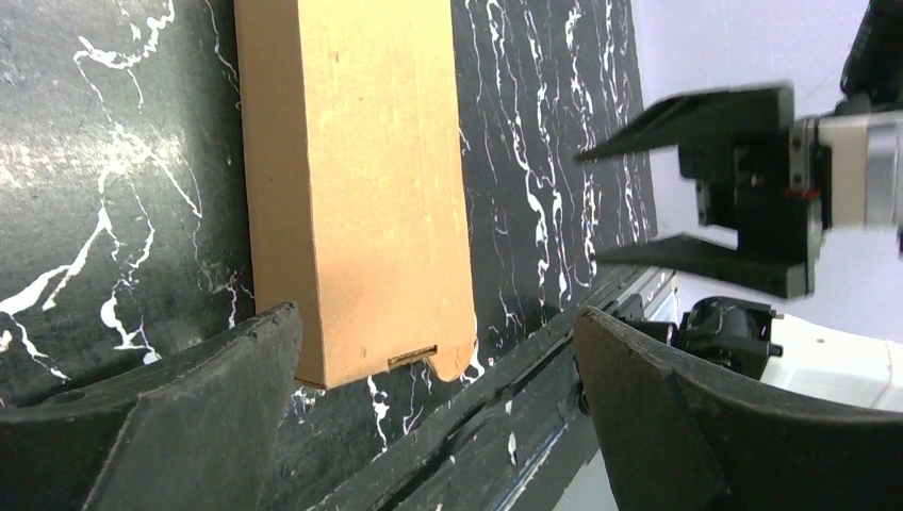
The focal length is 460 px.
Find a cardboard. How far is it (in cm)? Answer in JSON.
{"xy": [349, 93], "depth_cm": 17.8}
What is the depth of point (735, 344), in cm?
41.4
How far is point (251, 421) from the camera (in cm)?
11.2
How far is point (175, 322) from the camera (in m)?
0.17
